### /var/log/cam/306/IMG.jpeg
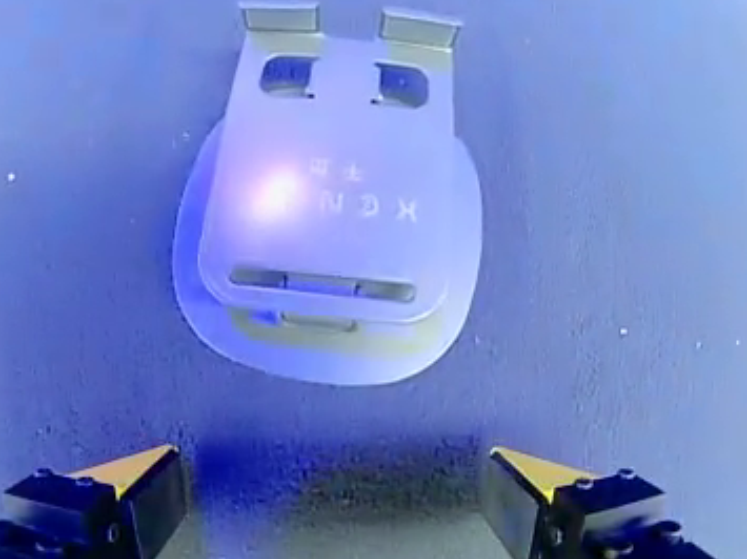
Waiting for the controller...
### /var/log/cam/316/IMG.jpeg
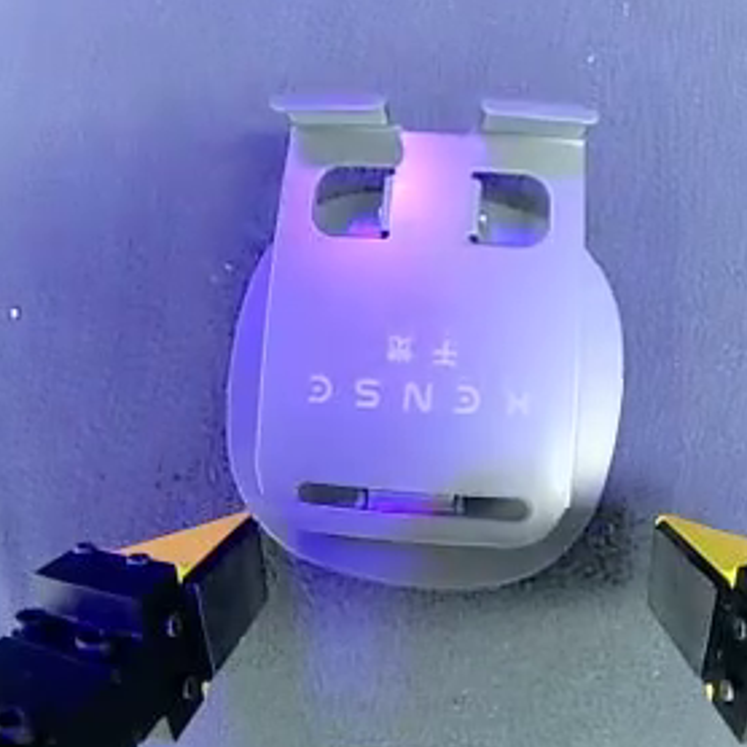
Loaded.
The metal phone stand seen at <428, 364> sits 0.099 metres from the camera.
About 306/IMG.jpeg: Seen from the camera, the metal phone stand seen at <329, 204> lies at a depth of 0.100 metres.
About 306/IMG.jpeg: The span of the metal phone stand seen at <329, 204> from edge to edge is 0.082 metres.
